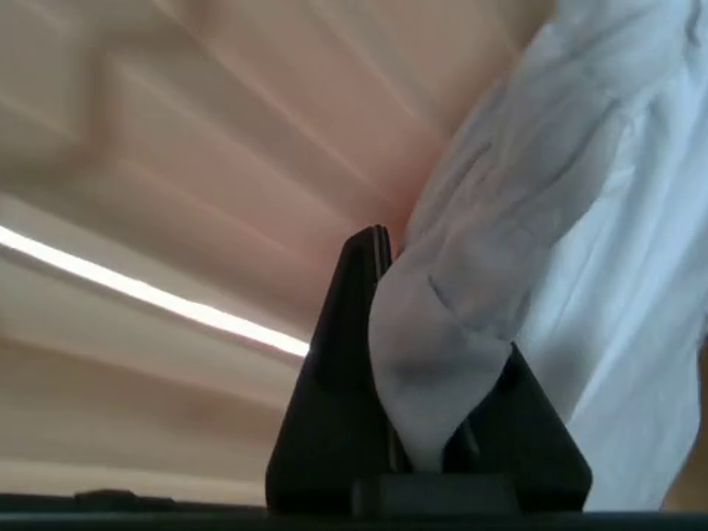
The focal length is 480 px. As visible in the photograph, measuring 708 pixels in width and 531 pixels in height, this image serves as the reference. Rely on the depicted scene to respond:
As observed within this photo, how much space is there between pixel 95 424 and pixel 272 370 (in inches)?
9.88

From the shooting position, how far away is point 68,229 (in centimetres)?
47.3

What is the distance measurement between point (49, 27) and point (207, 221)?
269 mm

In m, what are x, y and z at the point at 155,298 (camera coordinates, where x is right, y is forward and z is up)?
(-0.233, 0.573, -0.039)

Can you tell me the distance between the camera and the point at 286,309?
71.2 cm

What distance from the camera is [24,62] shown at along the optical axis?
0.44 meters

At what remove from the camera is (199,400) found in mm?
742

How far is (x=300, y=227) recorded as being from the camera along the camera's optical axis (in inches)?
27.31

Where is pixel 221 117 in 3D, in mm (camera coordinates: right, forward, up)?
(-149, 549, 168)

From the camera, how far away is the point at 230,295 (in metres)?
0.63

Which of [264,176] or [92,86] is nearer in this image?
[92,86]

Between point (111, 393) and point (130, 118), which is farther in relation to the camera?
point (111, 393)

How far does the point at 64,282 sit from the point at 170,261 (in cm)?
10.7

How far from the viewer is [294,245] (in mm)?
721

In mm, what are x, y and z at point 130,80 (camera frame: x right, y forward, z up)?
(-219, 476, 182)

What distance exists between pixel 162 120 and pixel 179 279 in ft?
0.59

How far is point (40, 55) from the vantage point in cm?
43.9

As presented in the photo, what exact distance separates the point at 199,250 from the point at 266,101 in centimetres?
20.7

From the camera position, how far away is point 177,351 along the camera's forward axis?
65.1cm

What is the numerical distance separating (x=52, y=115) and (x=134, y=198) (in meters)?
0.12

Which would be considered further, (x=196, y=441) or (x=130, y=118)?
(x=196, y=441)
